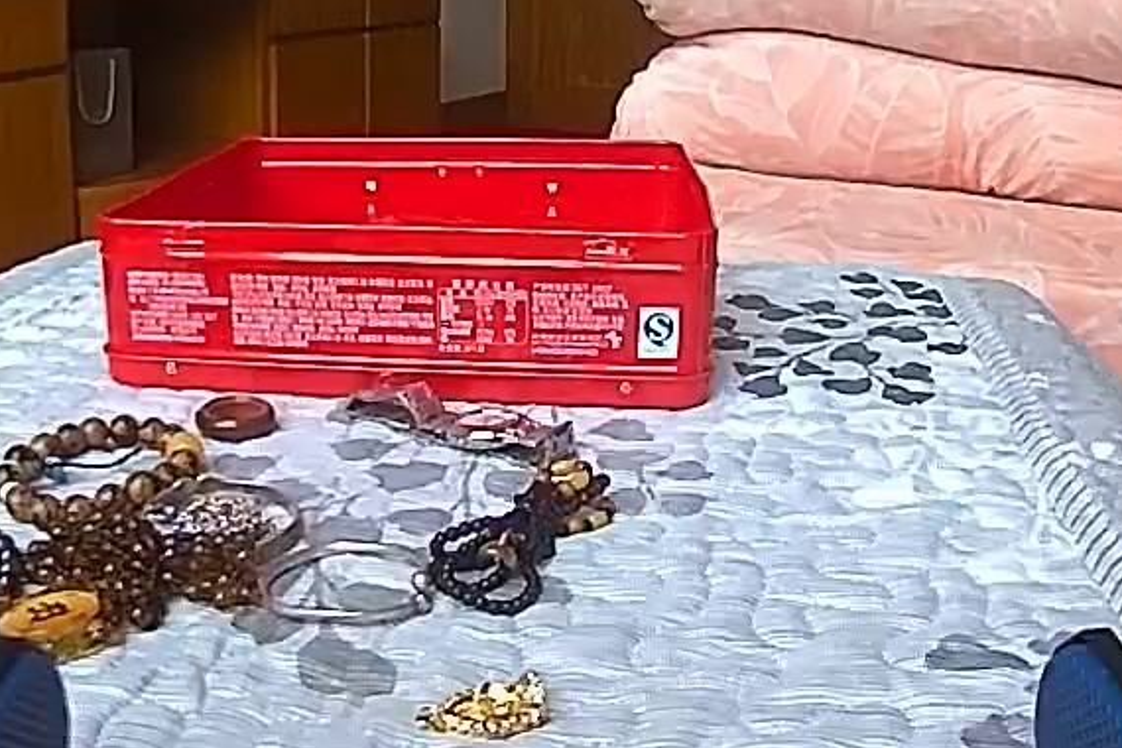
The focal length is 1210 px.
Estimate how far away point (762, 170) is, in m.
1.223
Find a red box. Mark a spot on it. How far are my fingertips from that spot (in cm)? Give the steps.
Where the fingertips would meet: pixel (561, 632), depth ~ 12.9 cm
Red box: pixel (294, 266), depth ~ 46.0 cm
Forward = object depth - fingertip depth = 46.0 - 12.9 = 33.1 cm
Right of the fingertips ~ -10.0 cm
Down from the fingertips ~ -4.9 cm
Total distance = sqrt(forward**2 + right**2 + down**2) = sqrt(33.1**2 + (-10.0)**2 + (-4.9)**2) = 34.9 cm
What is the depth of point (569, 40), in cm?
454.1
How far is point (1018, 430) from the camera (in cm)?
44.4
